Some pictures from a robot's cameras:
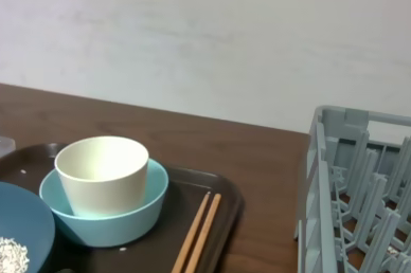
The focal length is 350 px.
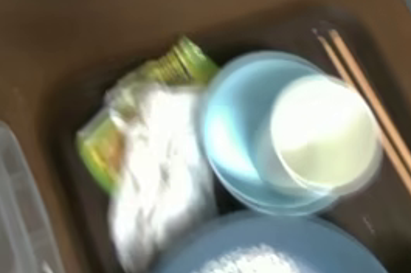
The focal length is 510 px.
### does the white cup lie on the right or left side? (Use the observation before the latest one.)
Left.

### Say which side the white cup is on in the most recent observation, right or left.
Right.

